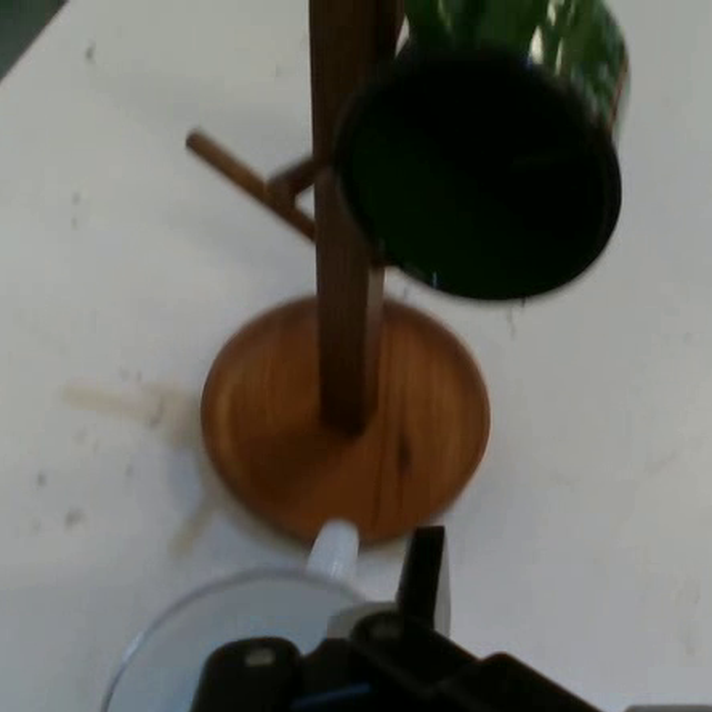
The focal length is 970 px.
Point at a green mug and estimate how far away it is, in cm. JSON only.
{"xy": [478, 169], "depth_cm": 31.8}
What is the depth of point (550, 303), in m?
0.574
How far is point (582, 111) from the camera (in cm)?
27.5
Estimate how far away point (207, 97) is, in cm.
64.6
